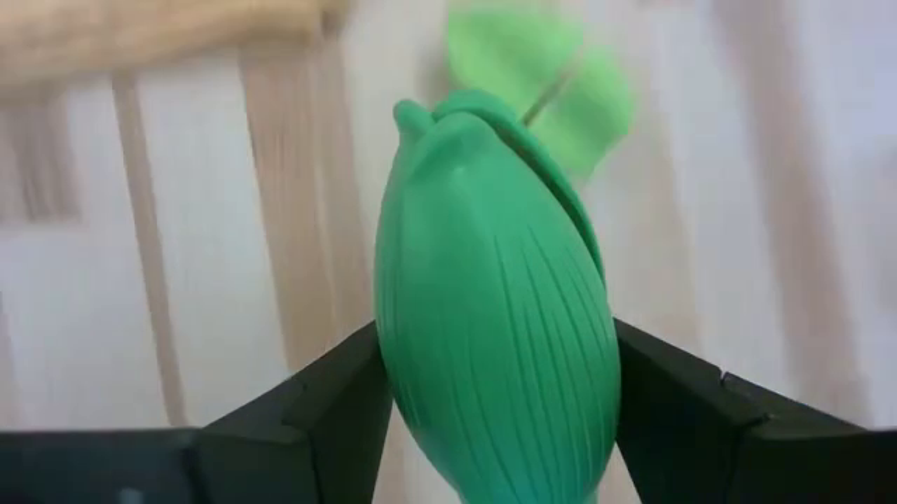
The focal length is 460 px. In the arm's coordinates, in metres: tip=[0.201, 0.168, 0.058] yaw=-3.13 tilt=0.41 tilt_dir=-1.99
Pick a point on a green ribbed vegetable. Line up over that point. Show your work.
Green ribbed vegetable: pixel (489, 308)
Where the gripper would land: (494, 333)
Gap right in the picture ~ -0.011 m
Gap up in the picture ~ 0.009 m
Picture right, in the arm's axes = (cos(yaw), sin(yaw)) = (cos(-3.13), sin(-3.13)) = (-1.000, -0.012)
Picture up, in the arm's axes = (-sin(yaw), cos(yaw)) = (0.012, -1.000)
Move = gap right * picture right + gap up * picture up = -0.011 * (-1.000, -0.012) + 0.009 * (0.012, -1.000) = (0.011, -0.009) m
Goal = tip + move = (0.201, 0.168) + (0.011, -0.009) = (0.212, 0.159) m
Length of the move = sqrt(0.011**2 + (-0.009)**2) = 0.014 m
Lined up already (within 0.02 m)? 0.014 < 0.02, so yes
